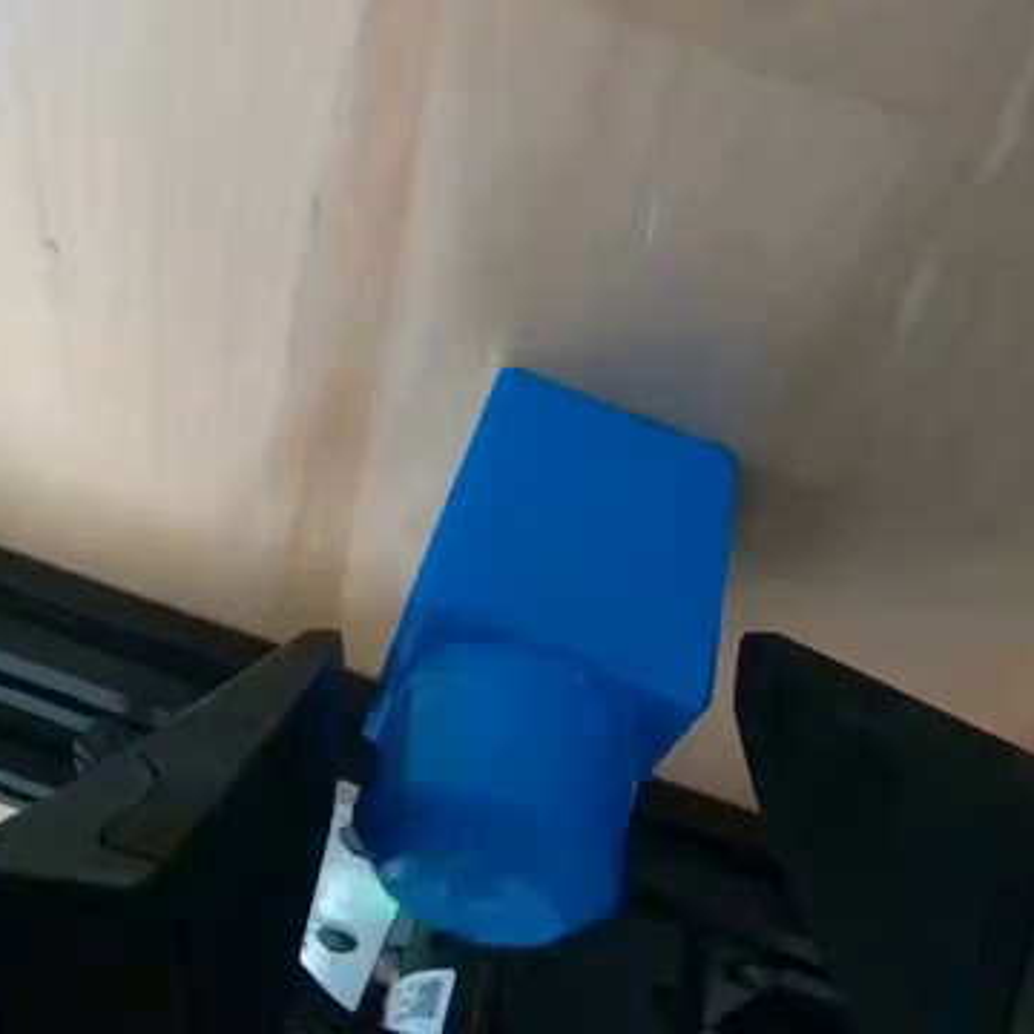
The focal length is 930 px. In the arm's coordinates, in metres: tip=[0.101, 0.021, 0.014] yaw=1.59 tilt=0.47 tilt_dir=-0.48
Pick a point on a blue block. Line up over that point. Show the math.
Blue block: at (567, 662)
Where the gripper would land: (573, 530)
Error right in the image ≈ 0.003 m
Error up in the image ≈ 0.020 m, after correcting for the viewing angle (in raw pixels, the point is below the landing spot)
Image right, in the arm's axes = (cos(yaw), sin(yaw)) = (cos(1.59), sin(1.59)) = (-0.019, 1.000)
Image up, in the arm's axes = (-sin(yaw), cos(yaw)) = (-1.000, -0.019)
Move = error right * image right + error up * image up = 0.003 * (-0.019, 1.000) + 0.020 * (-1.000, -0.019) = (-0.020, 0.003) m
Goal = tip + move = (0.101, 0.021) + (-0.020, 0.003) = (0.081, 0.024) m
Length of the move = sqrt((-0.020)^2 + 0.003^2) = 0.02022 m
Lined up to begin with (within 0.02 m)? 0.02022 >= 0.02, so no
